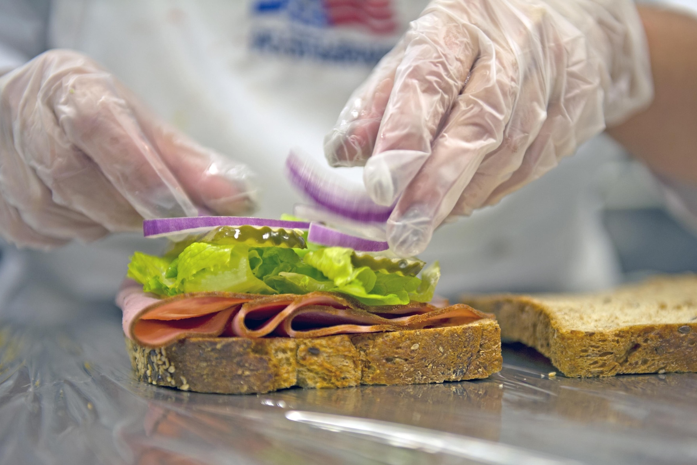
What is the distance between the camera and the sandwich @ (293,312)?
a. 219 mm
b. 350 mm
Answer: a.
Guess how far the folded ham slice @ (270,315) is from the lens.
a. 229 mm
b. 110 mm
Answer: a.
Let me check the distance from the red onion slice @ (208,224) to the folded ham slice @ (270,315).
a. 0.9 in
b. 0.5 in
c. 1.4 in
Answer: c.
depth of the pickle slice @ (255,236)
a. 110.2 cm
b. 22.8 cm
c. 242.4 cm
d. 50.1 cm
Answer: b.
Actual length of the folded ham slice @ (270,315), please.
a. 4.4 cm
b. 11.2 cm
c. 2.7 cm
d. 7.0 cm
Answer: b.
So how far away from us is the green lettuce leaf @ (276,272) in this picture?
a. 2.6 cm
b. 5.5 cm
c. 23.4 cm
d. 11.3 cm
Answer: c.
